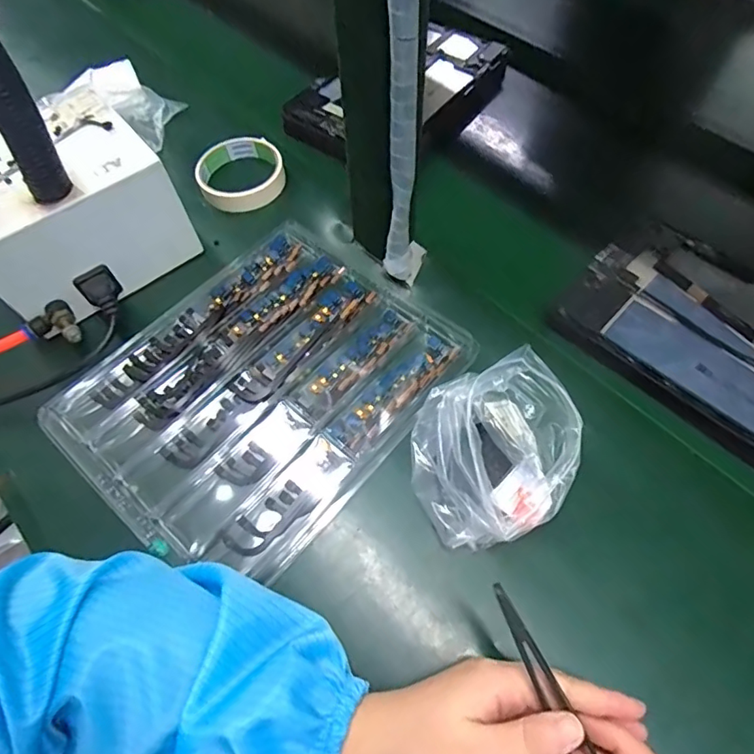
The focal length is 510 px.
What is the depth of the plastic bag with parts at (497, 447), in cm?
34.1
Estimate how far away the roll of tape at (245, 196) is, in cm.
52.2
